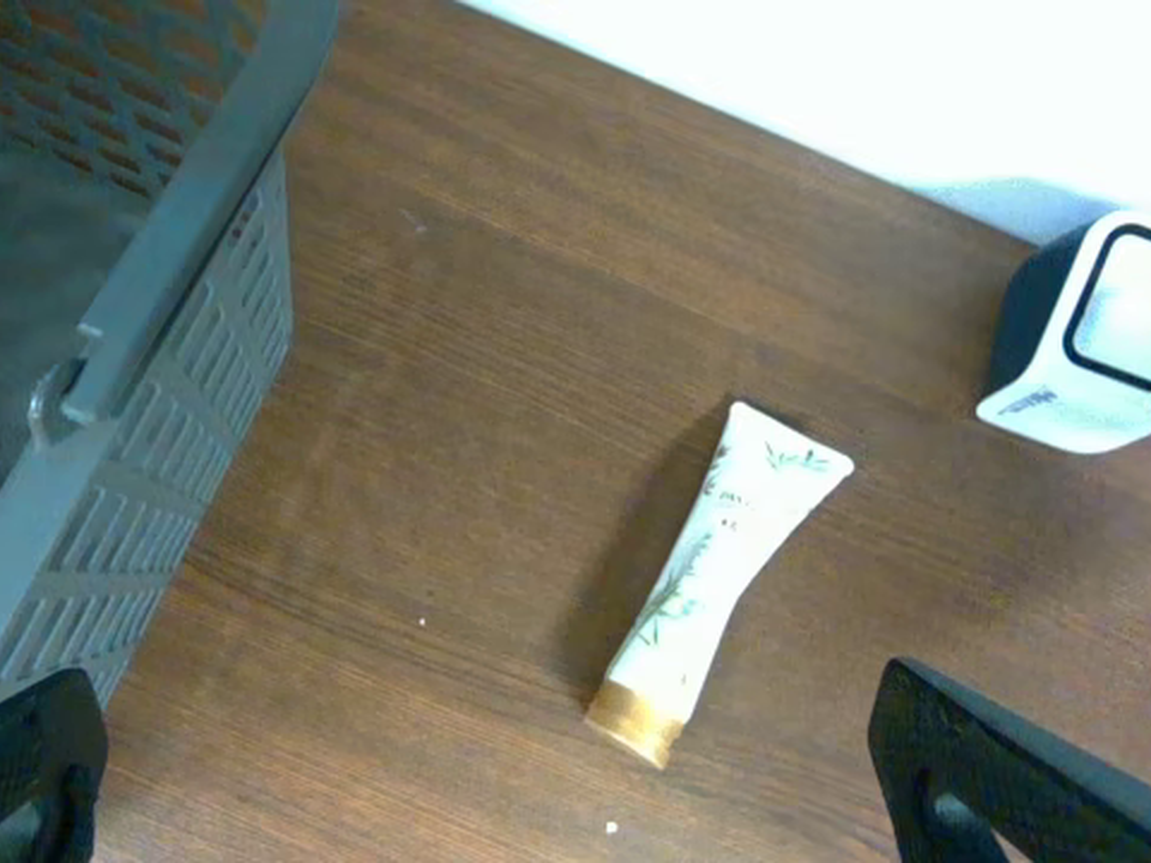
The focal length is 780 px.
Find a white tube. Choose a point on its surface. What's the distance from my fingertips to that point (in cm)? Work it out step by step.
Where the fingertips would meet: pixel (486, 710), depth ≈ 9.5 cm
White tube: pixel (775, 471), depth ≈ 45.5 cm
Forward = object depth - fingertip depth = 45.5 - 9.5 = 36.0 cm
Right of the fingertips ≈ 16.5 cm
Down from the fingertips ≈ -1.2 cm
Total distance = sqrt(forward^2 + right^2 + down^2) = sqrt(36.0^2 + 16.5^2 + (-1.2)^2) = 39.6 cm
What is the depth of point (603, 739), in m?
0.440
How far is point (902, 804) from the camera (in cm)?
8.6
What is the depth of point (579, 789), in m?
0.432
